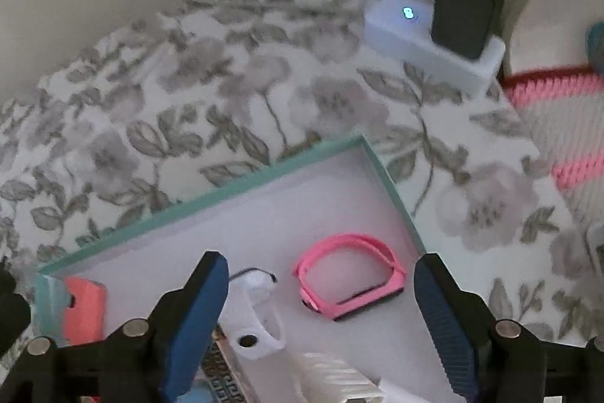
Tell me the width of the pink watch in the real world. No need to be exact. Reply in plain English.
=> Somewhere near 60 mm.
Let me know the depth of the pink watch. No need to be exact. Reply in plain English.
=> The depth is 209 mm.
